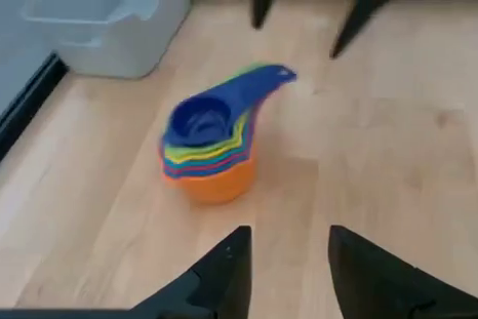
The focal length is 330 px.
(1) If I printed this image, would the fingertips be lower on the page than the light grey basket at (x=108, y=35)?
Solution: yes
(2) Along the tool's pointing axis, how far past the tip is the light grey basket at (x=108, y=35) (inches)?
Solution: 12.0 inches
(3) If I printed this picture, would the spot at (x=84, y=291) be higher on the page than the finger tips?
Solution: no
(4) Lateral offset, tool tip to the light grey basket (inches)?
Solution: 7.0 inches left
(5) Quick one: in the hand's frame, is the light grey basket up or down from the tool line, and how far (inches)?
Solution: 3.5 inches up
